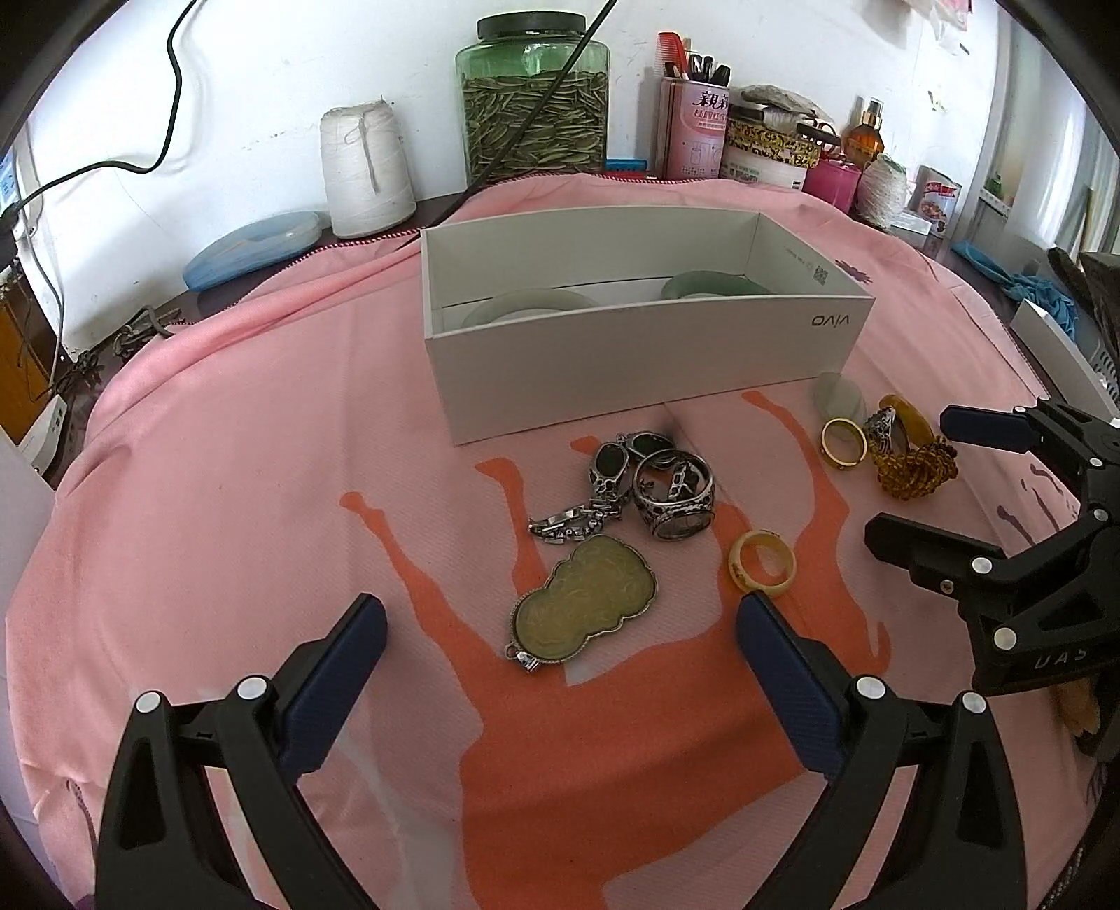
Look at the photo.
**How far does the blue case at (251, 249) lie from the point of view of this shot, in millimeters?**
Around 262 mm.

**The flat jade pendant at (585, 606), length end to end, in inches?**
Around 1.8 in.

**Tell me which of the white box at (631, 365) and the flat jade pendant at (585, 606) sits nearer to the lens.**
The flat jade pendant.

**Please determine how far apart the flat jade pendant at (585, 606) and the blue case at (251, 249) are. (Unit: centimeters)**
Around 38.9 cm.

